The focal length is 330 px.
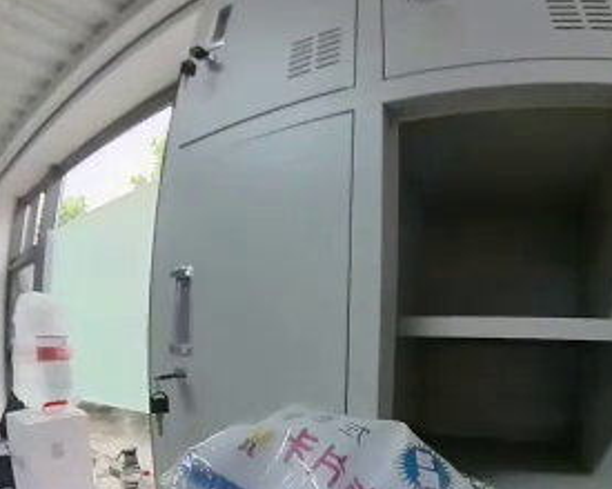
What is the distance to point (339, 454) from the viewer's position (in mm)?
108

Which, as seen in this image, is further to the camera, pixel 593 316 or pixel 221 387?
pixel 593 316

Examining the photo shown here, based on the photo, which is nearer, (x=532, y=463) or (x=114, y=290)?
(x=532, y=463)

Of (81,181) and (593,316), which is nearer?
(593,316)

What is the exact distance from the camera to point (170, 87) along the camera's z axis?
1.987 metres

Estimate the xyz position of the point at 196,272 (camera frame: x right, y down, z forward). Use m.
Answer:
(-0.130, 0.029, 0.405)

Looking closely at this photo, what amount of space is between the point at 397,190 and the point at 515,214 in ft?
1.329

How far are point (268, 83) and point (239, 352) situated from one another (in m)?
0.323

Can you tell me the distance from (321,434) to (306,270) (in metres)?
0.219

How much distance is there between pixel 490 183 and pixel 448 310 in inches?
10.17

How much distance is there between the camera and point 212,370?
0.359 meters

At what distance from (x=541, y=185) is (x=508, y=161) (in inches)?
4.54

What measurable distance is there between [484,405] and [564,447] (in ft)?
0.571

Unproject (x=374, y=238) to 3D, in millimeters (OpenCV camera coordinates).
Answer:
(61, -6, 303)

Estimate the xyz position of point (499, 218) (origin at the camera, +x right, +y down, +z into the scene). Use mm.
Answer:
(369, -67, 606)

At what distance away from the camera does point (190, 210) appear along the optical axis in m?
0.437

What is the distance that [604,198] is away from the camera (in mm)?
381

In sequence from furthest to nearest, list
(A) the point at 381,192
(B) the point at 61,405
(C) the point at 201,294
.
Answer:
(B) the point at 61,405 > (C) the point at 201,294 > (A) the point at 381,192

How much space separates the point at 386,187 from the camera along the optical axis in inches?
12.47

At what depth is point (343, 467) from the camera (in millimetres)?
104

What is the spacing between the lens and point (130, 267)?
1746mm

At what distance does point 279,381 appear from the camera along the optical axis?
0.313 m

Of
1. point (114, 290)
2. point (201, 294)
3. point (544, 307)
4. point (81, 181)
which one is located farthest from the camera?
point (81, 181)
